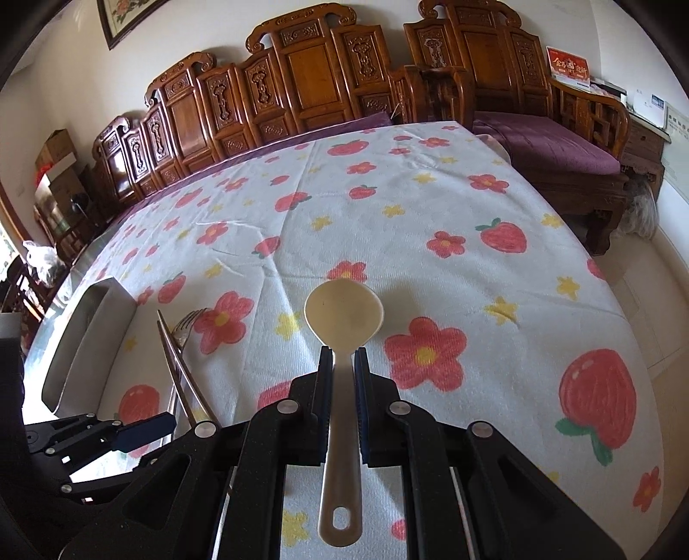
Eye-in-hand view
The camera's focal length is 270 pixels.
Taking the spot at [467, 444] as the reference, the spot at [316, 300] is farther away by 12.2cm.
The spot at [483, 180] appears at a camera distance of 28.5cm.
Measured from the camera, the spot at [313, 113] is 99.4cm away.
